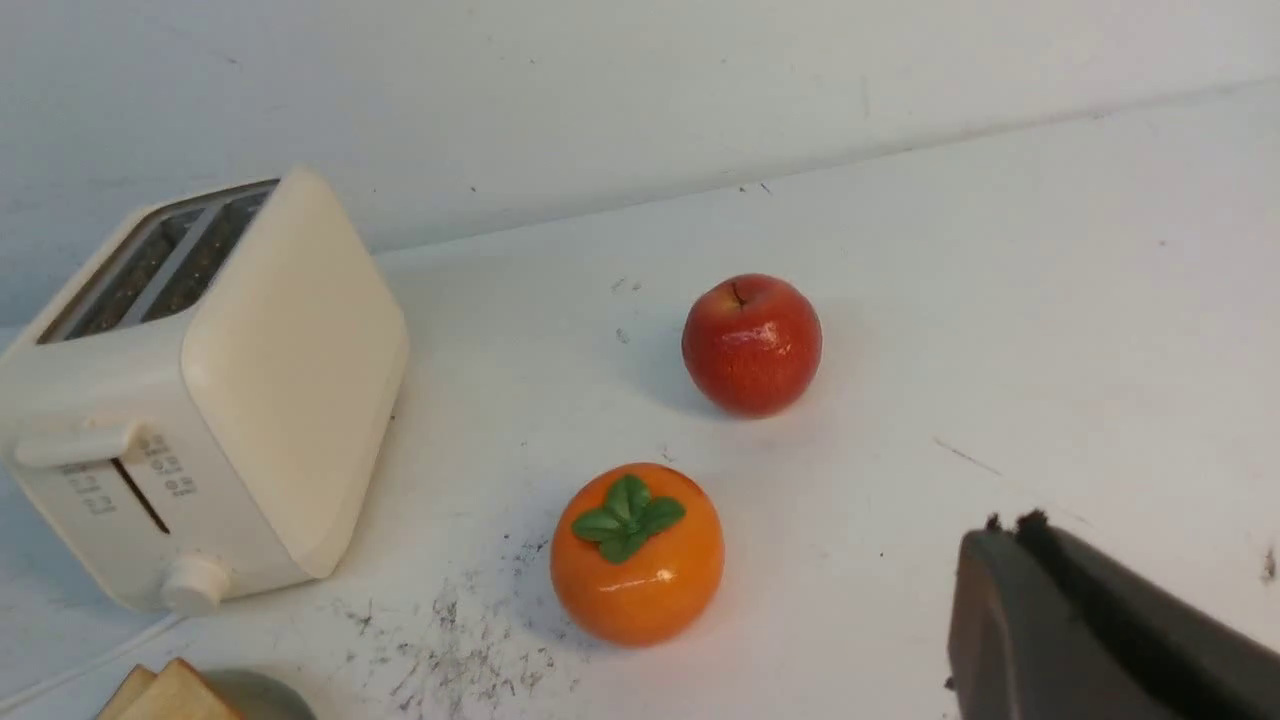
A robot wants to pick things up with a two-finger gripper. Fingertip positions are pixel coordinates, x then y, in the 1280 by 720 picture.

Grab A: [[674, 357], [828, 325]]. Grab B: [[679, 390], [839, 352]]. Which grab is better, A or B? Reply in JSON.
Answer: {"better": "A", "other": "slips"}

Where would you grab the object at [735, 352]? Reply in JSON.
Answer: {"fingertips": [[675, 364], [829, 327]]}

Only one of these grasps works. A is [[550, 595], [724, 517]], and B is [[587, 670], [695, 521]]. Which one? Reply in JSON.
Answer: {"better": "A", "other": "finger_hits_object"}

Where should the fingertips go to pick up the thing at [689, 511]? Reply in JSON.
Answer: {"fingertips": [[551, 600], [729, 525]]}

